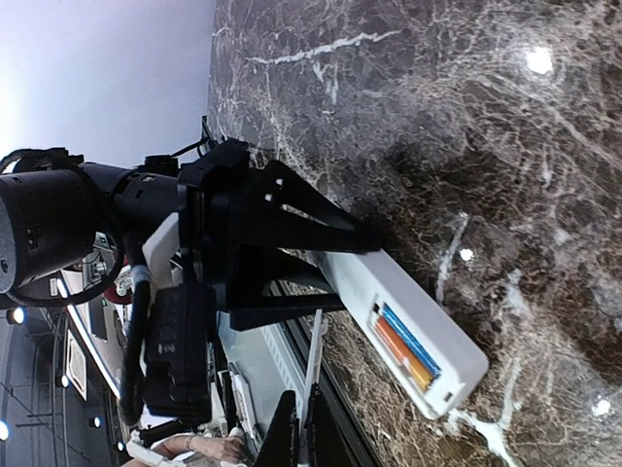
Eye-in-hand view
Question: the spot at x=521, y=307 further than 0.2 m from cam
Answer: no

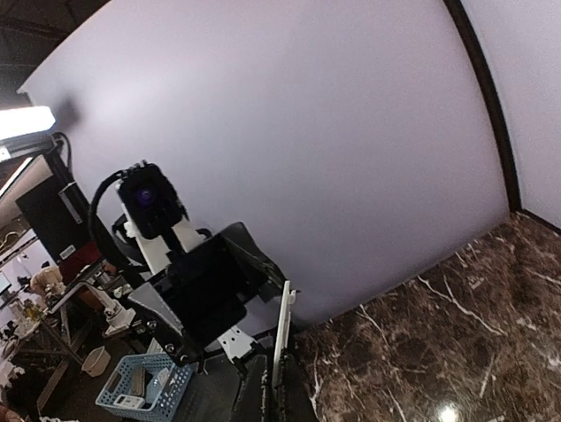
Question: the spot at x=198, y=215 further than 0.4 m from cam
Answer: yes

